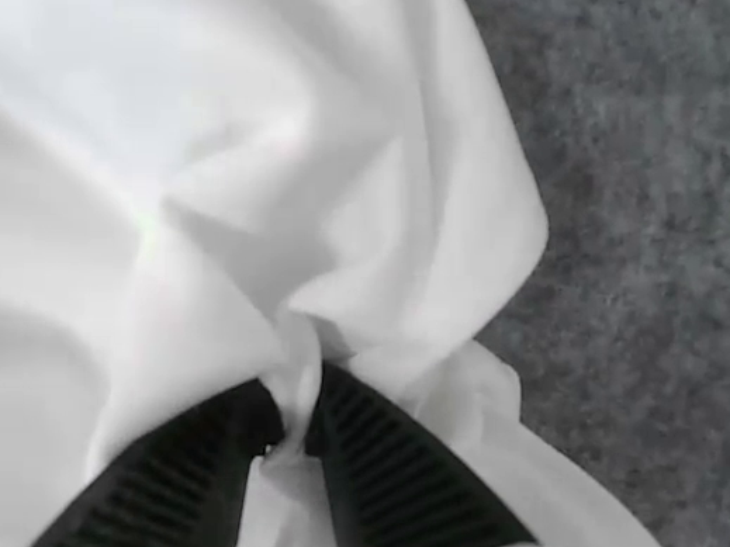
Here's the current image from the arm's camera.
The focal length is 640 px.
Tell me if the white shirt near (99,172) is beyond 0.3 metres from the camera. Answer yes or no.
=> no
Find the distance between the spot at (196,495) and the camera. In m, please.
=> 0.092 metres
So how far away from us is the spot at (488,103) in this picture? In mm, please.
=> 105 millimetres
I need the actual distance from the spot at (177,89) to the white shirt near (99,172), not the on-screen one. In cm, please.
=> 2.1 centimetres
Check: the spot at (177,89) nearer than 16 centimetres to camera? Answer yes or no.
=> yes
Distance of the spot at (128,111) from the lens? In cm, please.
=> 10.7 centimetres
